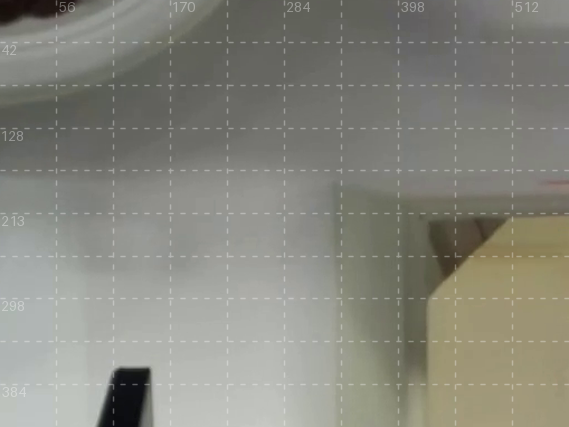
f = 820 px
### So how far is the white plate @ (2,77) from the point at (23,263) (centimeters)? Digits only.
4.6

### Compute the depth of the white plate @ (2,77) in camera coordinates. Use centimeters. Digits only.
17.9

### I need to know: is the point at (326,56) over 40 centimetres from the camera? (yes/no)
no

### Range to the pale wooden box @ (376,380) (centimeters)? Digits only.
17.5

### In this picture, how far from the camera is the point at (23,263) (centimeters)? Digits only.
19.6

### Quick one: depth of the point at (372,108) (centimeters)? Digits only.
20.5

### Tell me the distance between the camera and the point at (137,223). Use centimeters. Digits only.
20.0

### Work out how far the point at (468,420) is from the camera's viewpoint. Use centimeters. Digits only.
21.8

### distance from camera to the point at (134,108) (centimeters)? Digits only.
19.7

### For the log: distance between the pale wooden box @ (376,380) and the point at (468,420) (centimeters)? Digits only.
5.5

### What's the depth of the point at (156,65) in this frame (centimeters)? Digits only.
19.7

